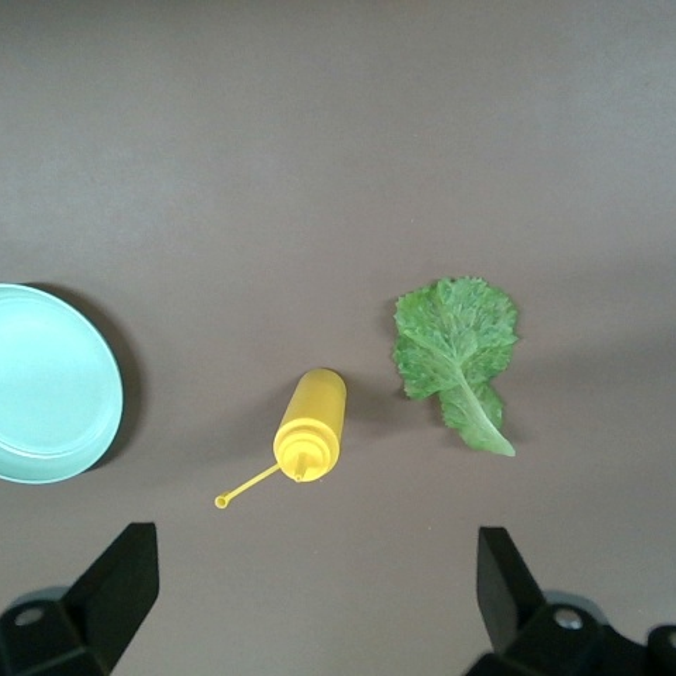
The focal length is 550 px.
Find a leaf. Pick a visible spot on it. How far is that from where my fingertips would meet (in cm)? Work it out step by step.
Where the fingertips would meet: pixel (322, 538), depth: about 16.4 cm
Leaf: pixel (457, 338), depth: about 49.0 cm
Forward = object depth - fingertip depth = 49.0 - 16.4 = 32.6 cm
Right of the fingertips: about 9.9 cm
Down from the fingertips: about -6.1 cm
Distance = sqrt(forward^2 + right^2 + down^2) = sqrt(32.6^2 + 9.9^2 + (-6.1)^2) = 34.6 cm
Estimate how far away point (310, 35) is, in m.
0.46
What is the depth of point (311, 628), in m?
0.59
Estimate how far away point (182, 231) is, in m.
0.50
